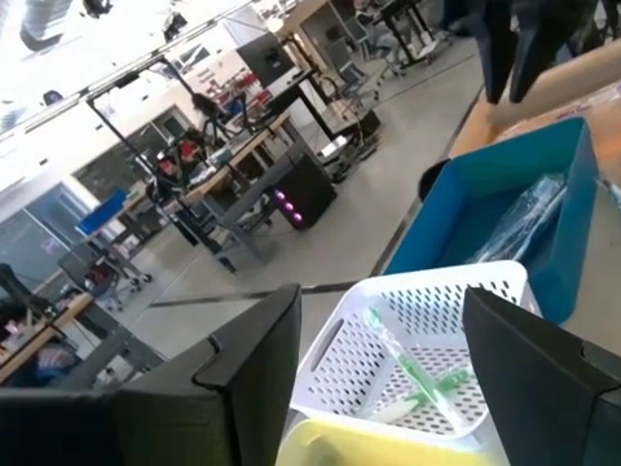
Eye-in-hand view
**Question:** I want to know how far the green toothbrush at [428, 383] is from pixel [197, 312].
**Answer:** 3.65 m

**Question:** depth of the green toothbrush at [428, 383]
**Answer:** 0.36 m

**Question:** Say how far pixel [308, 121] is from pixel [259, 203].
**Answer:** 1.41 m

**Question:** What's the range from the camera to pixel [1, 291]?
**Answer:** 3.01 m

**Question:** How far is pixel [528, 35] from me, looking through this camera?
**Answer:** 0.32 m

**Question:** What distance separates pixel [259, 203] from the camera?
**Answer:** 4.01 m

